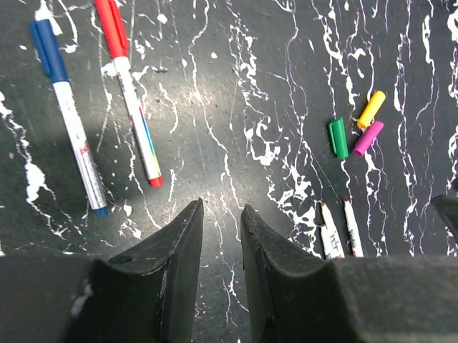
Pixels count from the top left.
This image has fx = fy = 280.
<question>How far apart sideways are the gripper tips and the green cap seen at (336, 126), and in what direction?</question>
<answer>Right by 11.4 cm</answer>
<question>Tool tip moves 3 cm along its heading. Still short of the white pen seen at (356, 248) afterwards?</question>
<answer>Yes</answer>
<question>Would moving the gripper 7 cm in its pointing direction leave it still before the red cap seen at (109, 25)?</question>
<answer>Yes</answer>
<question>Would lining up on the white pen seen at (356, 248) mean heading right?</question>
<answer>Yes</answer>
<question>Does the red cap seen at (109, 25) sit on the left-hand side of the gripper in this picture?</question>
<answer>Yes</answer>
<question>side-to-side offset of the purple cap seen at (369, 136) from fingertips</question>
<answer>Right by 15.6 cm</answer>
<question>remaining gripper advance to the purple cap seen at (369, 136)?</question>
<answer>14.1 cm</answer>
